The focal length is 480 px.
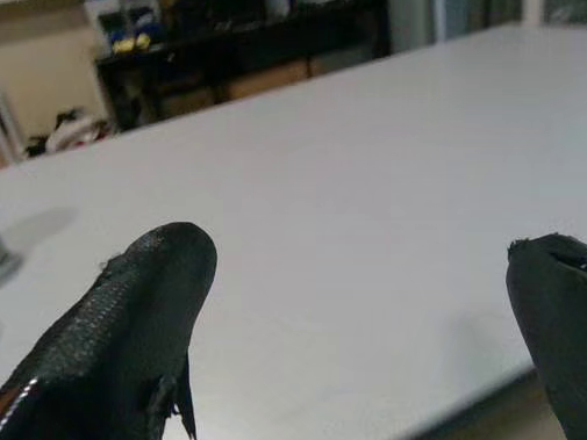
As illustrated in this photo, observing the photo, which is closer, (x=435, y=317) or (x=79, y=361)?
(x=79, y=361)

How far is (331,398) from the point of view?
0.249 m

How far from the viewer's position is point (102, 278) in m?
0.074

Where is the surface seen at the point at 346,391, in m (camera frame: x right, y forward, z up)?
(0.029, 0.251, -0.091)

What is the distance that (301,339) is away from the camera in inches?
11.44

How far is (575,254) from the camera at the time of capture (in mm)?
79

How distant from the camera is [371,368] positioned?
10.25 inches

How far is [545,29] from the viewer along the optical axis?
87.2 centimetres

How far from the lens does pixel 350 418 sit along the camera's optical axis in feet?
0.777

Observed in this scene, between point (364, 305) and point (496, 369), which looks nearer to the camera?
point (496, 369)

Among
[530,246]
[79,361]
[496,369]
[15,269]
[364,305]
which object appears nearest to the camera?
[79,361]

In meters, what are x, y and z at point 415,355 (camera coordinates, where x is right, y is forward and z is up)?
(0.068, 0.262, -0.076)

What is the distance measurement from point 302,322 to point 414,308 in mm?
71

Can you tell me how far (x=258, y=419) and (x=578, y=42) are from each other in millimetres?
917

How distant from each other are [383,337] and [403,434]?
64mm

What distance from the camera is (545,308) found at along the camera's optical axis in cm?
8.1

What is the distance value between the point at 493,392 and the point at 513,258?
6.43 inches

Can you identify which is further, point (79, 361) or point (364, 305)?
point (364, 305)

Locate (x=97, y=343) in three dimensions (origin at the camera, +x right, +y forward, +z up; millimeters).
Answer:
(-26, 64, -16)

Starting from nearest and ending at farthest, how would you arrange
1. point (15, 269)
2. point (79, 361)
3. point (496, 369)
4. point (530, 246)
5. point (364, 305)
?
point (79, 361)
point (530, 246)
point (496, 369)
point (364, 305)
point (15, 269)

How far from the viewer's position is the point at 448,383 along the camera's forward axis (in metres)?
0.242

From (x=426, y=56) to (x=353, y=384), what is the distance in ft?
2.623

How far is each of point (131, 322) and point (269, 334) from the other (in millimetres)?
239
